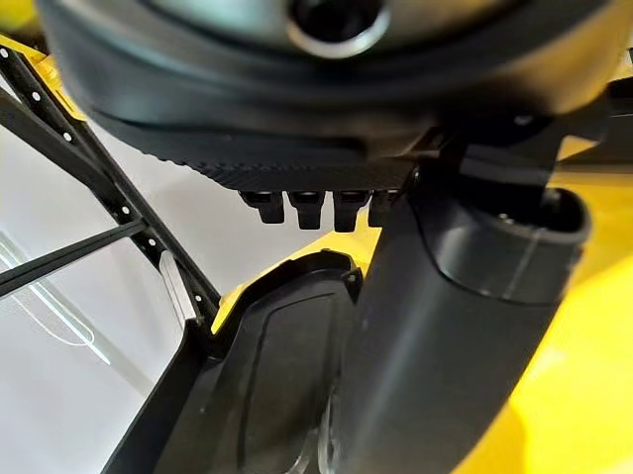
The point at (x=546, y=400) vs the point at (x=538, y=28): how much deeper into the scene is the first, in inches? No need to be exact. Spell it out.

three inches

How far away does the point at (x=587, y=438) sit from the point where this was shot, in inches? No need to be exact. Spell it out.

four inches

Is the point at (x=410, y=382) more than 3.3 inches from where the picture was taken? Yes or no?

no

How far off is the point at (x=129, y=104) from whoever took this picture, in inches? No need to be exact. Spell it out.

two inches

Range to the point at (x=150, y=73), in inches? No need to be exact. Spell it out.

two inches

